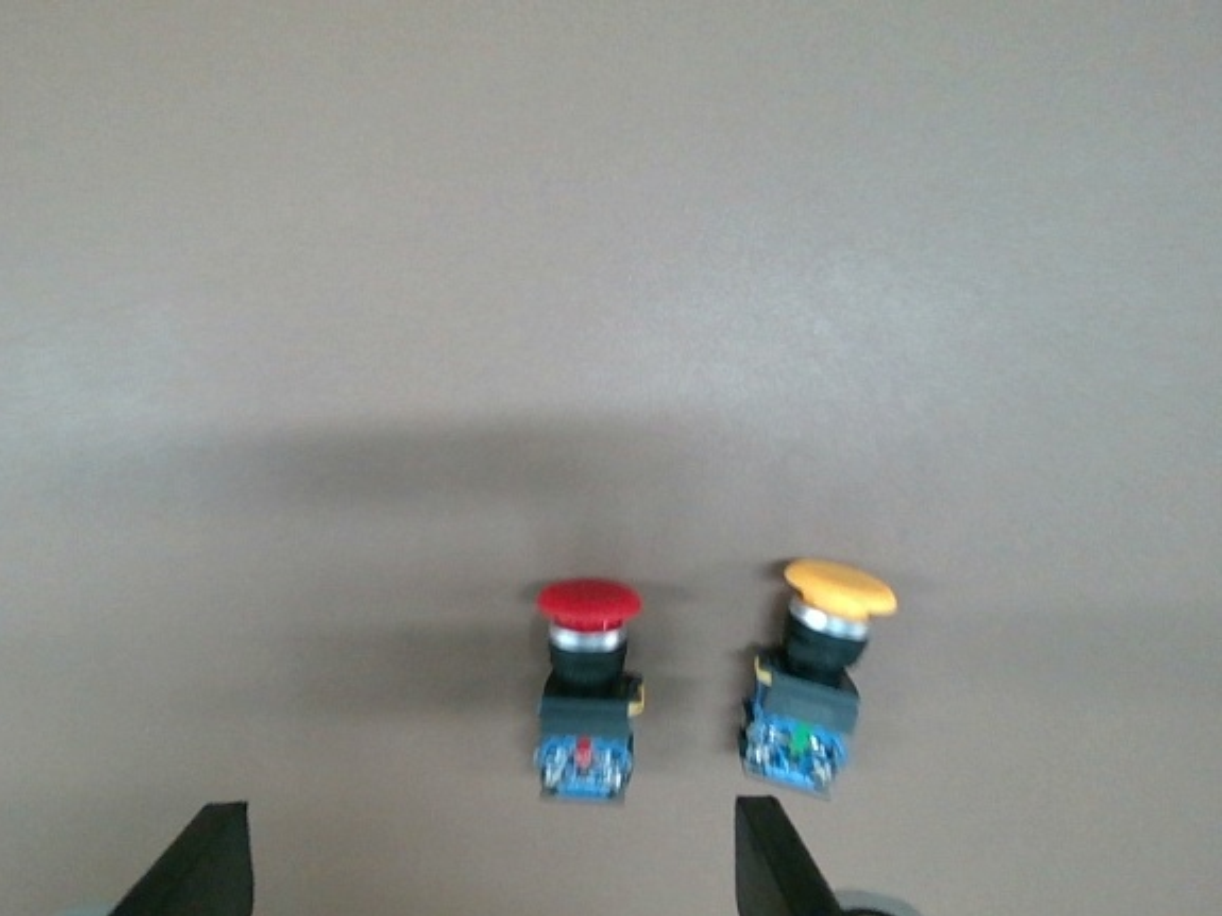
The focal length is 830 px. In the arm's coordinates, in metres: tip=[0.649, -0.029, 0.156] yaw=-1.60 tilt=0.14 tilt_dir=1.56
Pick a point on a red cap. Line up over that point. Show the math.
Red cap: at (587, 604)
Going straight down, the gripper lands at: (565, 636)
Error right in the image ≈ 0.008 m
Error up in the image ≈ 0.011 m
Image right, in the arm's axes = (cos(yaw), sin(yaw)) = (cos(-1.60), sin(-1.60)) = (-0.029, -1.000)
Image up, in the arm's axes = (-sin(yaw), cos(yaw)) = (1.000, -0.029)
Move = error right × image right + error up × image up = 0.008 × (-0.029, -1.000) + 0.011 × (1.000, -0.029) = (0.011, -0.008) m
Goal = tip + move = (0.649, -0.029) + (0.011, -0.008) = (0.660, -0.037) m
Length of the move = √(0.011² + (-0.008)²) = 0.014 m
Already lined up (within 0.02 m)? 0.014 < 0.02, so yes
